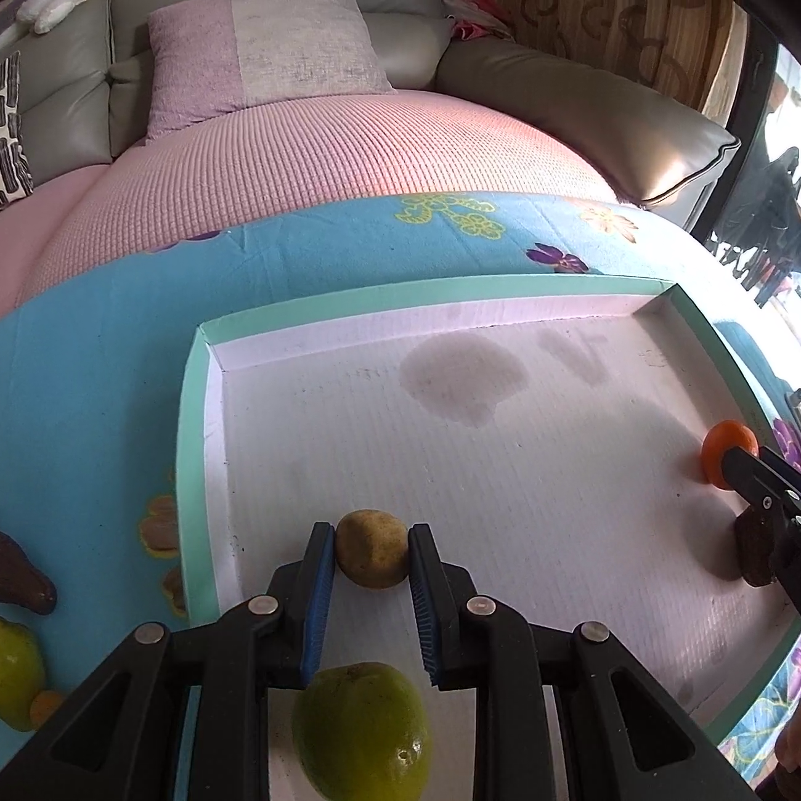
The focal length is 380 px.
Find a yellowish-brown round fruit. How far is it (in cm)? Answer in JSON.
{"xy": [373, 555], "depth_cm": 10.6}
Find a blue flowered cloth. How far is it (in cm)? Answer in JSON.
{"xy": [84, 401], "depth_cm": 15.7}
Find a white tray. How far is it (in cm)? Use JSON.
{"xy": [546, 493], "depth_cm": 13.8}
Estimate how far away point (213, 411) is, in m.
0.14
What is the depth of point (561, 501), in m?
0.14
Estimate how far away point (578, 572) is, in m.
0.12
